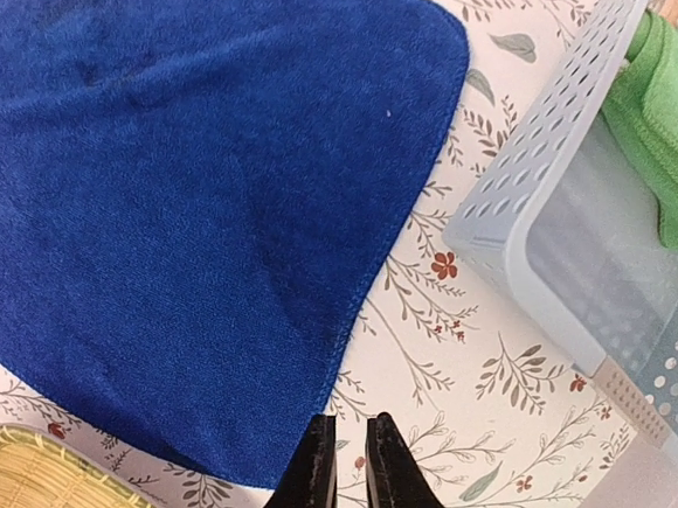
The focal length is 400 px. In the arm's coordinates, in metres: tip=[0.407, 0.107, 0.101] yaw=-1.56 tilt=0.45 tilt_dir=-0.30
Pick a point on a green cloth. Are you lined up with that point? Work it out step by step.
Green cloth: pixel (662, 102)
Spot straight below the gripper: (320, 333)
Error right in the image ≈ 0.170 m
Error up in the image ≈ 0.110 m
Image right, in the arm's axes = (cos(yaw), sin(yaw)) = (cos(-1.56), sin(-1.56)) = (0.011, -1.000)
Image up, in the arm's axes = (-sin(yaw), cos(yaw)) = (1.000, 0.011)
Move = error right · image right + error up · image up = 0.170 · (0.011, -1.000) + 0.110 · (1.000, 0.011) = (0.112, -0.169) m
Target = tip + move = (0.407, 0.107) + (0.112, -0.169) = (0.519, -0.062) m
Length of the move = √(0.112² + (-0.169)²) = 0.203 m
Lined up (within 0.02 m)? 0.203 ≥ 0.02, so no
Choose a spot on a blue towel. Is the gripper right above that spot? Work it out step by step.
Blue towel: pixel (209, 125)
Spot straight below the gripper: (320, 333)
Error right in the image ≈ -0.051 m
Error up in the image ≈ 0.101 m
Image right, in the arm's axes = (cos(yaw), sin(yaw)) = (cos(-1.56), sin(-1.56)) = (0.011, -1.000)
Image up, in the arm's axes = (-sin(yaw), cos(yaw)) = (1.000, 0.011)
Move = error right · image right + error up · image up = -0.051 · (0.011, -1.000) + 0.101 · (1.000, 0.011) = (0.100, 0.052) m
Target = tip + move = (0.407, 0.107) + (0.100, 0.052) = (0.507, 0.159) m
Length of the move = √(0.100² + 0.052²) = 0.113 m
Lined up (within 0.02 m)? 0.113 ≥ 0.02, so no
